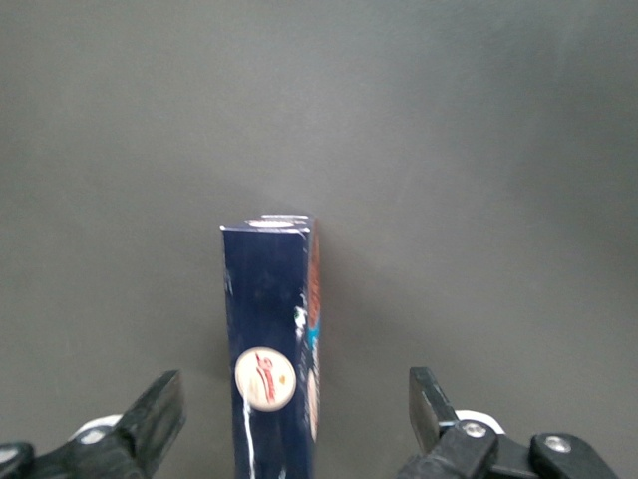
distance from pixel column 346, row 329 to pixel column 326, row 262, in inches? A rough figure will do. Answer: Around 2 inches, point to point.
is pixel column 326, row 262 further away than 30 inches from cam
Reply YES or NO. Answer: NO
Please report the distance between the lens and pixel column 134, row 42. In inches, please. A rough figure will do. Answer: It's 12 inches away.
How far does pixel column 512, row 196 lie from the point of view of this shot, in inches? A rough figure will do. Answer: Approximately 12 inches.
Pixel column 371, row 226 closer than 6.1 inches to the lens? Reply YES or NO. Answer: NO
